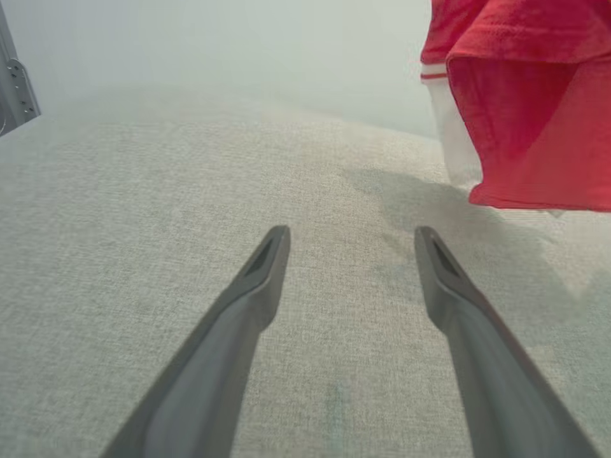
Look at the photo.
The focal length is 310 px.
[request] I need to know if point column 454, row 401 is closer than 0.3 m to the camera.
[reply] yes
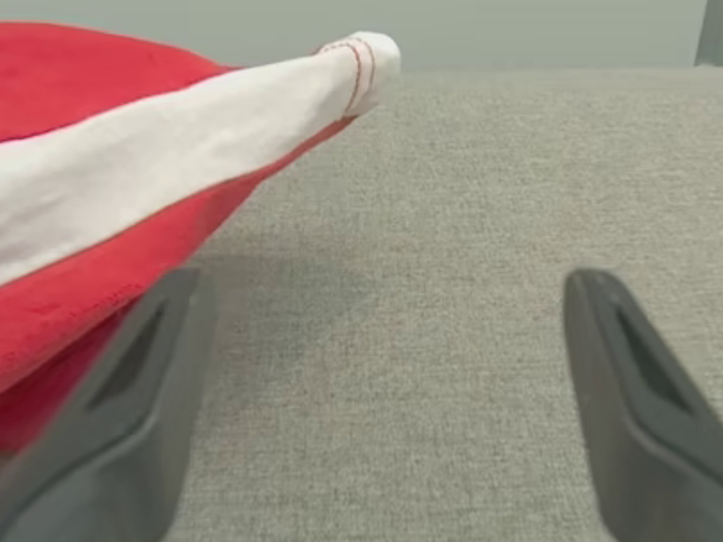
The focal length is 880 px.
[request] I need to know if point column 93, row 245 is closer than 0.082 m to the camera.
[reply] no
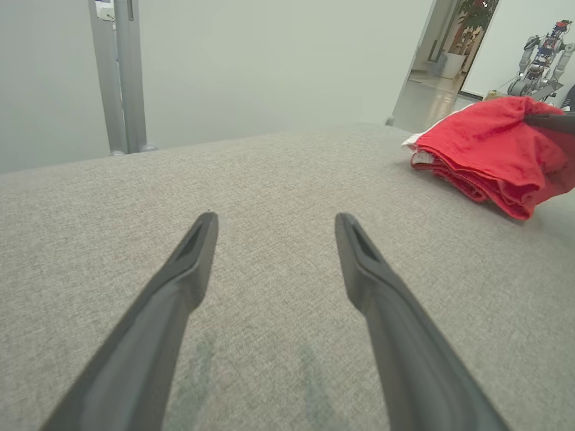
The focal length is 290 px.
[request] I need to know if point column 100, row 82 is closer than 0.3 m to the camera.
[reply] no
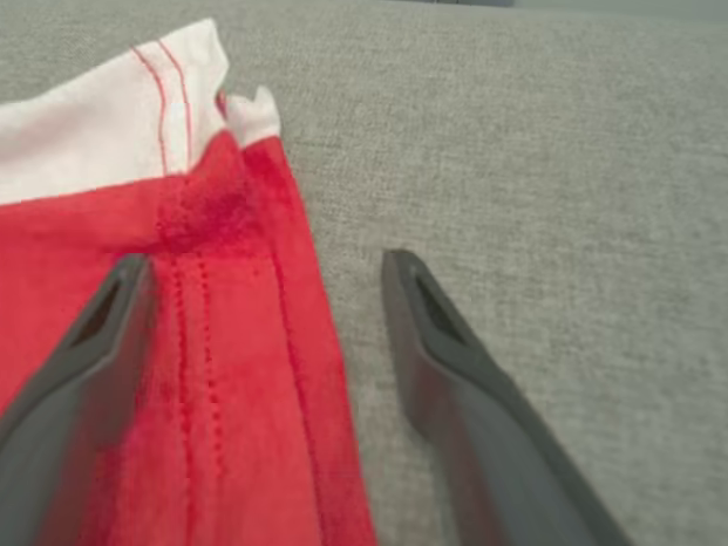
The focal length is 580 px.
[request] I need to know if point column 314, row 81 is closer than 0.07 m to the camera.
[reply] no
